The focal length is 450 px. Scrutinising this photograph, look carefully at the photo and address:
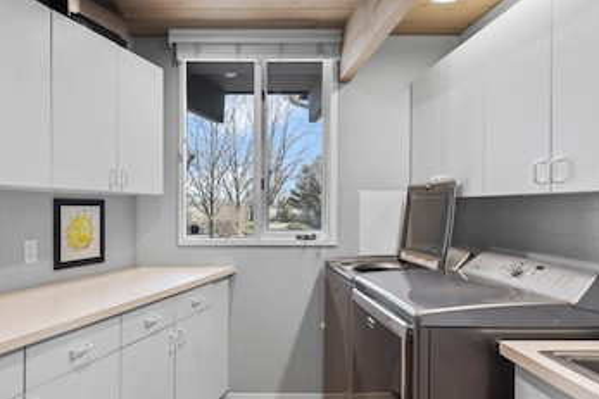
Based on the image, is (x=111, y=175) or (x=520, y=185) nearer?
(x=520, y=185)

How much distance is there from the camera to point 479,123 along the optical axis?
2.17m

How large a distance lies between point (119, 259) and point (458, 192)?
199cm

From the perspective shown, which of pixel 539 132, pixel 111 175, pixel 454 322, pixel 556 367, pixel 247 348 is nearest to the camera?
pixel 556 367

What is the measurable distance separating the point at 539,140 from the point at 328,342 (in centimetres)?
165

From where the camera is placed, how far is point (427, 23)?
292 cm

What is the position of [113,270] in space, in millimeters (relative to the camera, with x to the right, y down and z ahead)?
(-1158, 439, 2655)

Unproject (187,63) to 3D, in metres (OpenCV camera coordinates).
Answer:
(-0.76, -0.90, 2.98)

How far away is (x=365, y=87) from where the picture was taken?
3.08 meters

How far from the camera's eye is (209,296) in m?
2.57

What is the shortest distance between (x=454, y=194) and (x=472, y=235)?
64 cm

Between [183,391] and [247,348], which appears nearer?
[183,391]

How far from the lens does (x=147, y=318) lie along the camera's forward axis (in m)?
1.92

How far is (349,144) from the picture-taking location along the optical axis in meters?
3.06

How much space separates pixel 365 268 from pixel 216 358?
3.40 ft

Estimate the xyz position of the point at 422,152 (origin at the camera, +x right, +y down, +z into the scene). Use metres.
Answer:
(0.71, -0.27, 2.86)

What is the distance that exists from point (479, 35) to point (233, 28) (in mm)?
1438

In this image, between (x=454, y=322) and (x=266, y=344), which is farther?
(x=266, y=344)

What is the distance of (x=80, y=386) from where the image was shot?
1501 millimetres

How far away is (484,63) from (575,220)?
0.77 meters

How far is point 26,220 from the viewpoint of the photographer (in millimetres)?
2022

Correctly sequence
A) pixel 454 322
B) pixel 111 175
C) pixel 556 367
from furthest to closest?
pixel 111 175
pixel 454 322
pixel 556 367

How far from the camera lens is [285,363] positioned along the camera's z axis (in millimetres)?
2954
